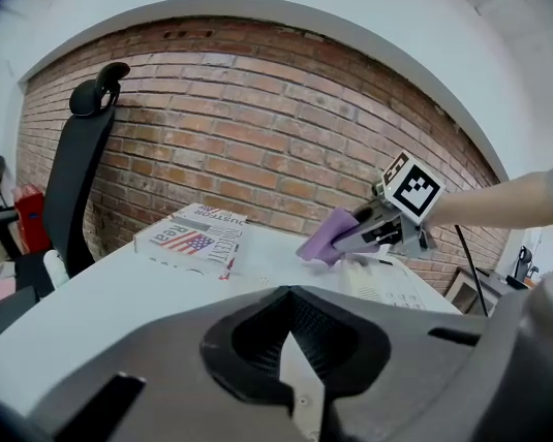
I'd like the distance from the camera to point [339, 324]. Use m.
Approximately 0.063 m.
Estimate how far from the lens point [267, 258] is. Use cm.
34.7 cm.
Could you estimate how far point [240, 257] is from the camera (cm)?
32.2 cm or so.
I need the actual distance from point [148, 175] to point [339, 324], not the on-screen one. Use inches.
Just about 26.0 in.
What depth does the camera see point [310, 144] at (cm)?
44.5 cm.
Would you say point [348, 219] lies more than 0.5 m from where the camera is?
No
